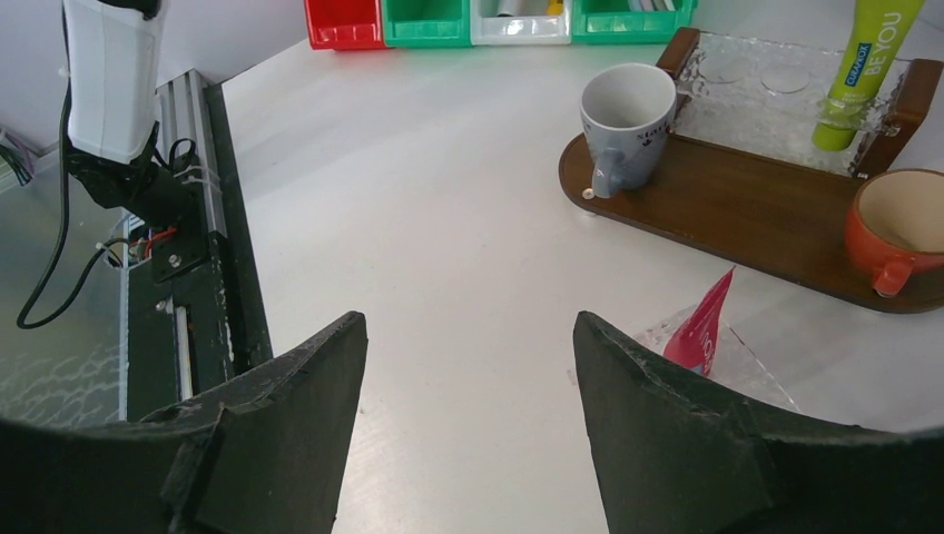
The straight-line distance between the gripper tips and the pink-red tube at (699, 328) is fifteen centimetres.
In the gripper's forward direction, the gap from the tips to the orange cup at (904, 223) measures thirteen centimetres.
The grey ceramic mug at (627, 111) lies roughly thirty centimetres from the fingertips.
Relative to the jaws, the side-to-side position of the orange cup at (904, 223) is twenty-eight centimetres to the right.
